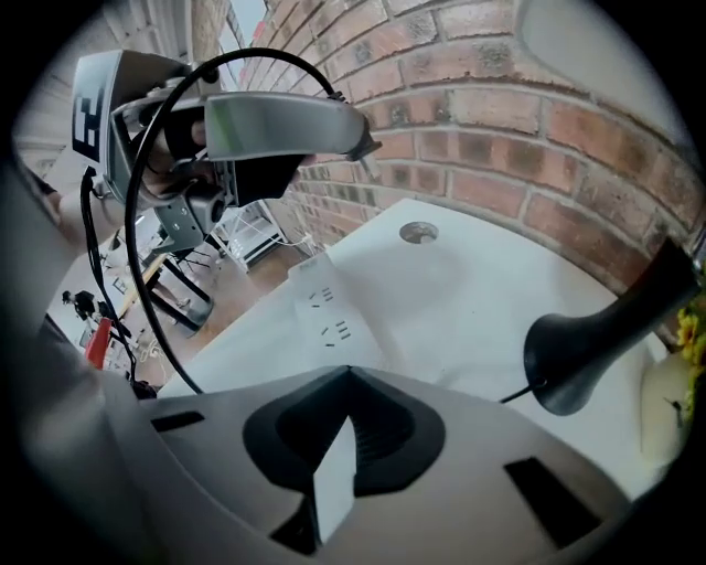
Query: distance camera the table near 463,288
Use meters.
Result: The table near 463,288 lies at roughly 0.156 meters from the camera.
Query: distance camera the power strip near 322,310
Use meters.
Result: The power strip near 322,310 lies at roughly 0.149 meters from the camera.
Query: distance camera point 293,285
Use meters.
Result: Point 293,285 lies at roughly 0.180 meters from the camera.
